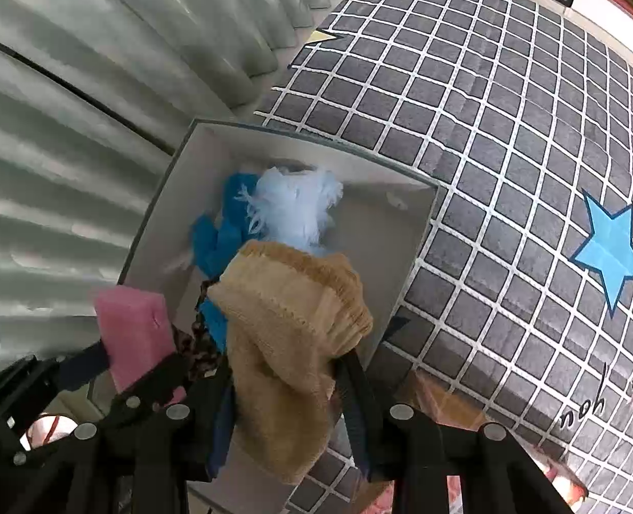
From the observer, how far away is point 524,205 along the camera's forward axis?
0.844ft

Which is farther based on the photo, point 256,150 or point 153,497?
point 256,150

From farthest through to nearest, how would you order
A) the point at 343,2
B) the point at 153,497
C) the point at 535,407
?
the point at 343,2 → the point at 535,407 → the point at 153,497

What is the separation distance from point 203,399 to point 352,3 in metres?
0.48

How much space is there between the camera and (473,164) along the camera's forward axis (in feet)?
0.90

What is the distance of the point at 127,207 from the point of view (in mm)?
797

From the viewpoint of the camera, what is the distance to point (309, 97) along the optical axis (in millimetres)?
323

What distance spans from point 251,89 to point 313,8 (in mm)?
492

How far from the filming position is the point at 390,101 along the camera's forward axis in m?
0.30

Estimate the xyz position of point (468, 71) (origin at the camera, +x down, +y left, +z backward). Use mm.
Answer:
(-215, -180, -287)

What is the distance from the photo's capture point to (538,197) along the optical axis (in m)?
0.26

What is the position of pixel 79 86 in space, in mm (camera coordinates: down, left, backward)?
(-375, 491, -452)

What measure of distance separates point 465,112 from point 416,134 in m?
0.07

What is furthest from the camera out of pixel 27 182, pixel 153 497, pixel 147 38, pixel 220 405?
pixel 147 38

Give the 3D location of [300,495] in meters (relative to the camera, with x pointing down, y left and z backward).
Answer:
(0.240, 0.011, -0.251)

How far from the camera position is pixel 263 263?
92 mm

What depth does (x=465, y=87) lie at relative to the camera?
286 millimetres

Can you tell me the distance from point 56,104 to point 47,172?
169 millimetres

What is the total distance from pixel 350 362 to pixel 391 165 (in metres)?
0.14

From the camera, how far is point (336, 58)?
324mm

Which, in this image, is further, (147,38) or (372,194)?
(147,38)

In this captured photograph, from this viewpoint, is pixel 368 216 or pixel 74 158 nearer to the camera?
pixel 368 216

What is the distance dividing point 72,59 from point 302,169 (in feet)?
1.99
